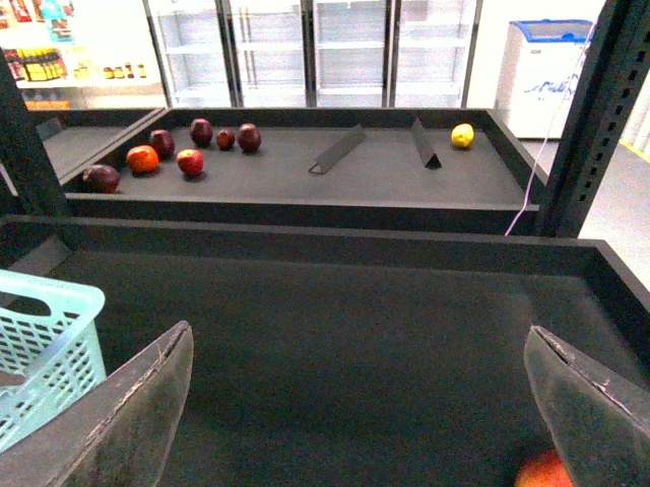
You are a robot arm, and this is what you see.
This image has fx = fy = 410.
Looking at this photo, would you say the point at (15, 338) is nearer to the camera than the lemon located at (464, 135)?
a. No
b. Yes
b
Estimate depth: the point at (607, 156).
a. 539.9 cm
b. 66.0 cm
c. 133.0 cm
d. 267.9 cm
b
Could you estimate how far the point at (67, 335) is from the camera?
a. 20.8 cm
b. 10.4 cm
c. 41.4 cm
c
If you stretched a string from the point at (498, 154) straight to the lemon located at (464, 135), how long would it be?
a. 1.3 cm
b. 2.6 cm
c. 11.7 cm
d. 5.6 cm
c
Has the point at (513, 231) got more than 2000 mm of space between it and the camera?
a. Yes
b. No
b
